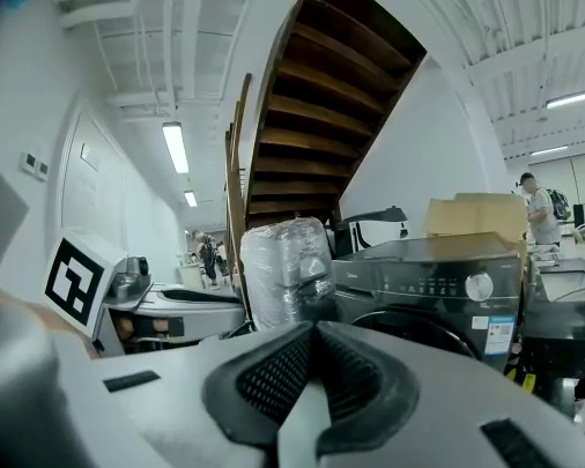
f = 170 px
At what distance from the camera does the spot at 202,210 appear? No need to be exact. Don't use digits.
Answer:
Four hundred sixty centimetres.
Is the spot at 216,231 farther from the camera than the spot at 405,228, or is it the other way around?
Answer:
The spot at 216,231.
Tell me which of the spot at 317,336 and the spot at 158,288 is more distant from the lens.
Answer:
The spot at 158,288.
The spot at 405,228 and the spot at 158,288: distance? No need to be exact. Don't use digits.
Answer:
One hundred sixty-three centimetres.
Estimate the camera's range to the spot at 414,160. No need to be exact. Don't use digits.
Answer:
One hundred thirty centimetres.
How much distance separates the camera from the spot at 158,199? No need to be exact. Don't use digits.
Answer:
Two hundred eighty-eight centimetres.
Could you work out the distance between the spot at 414,160 and the spot at 158,199? No need to be exact. Don't use digits.
Answer:
Three hundred ninety-four centimetres.
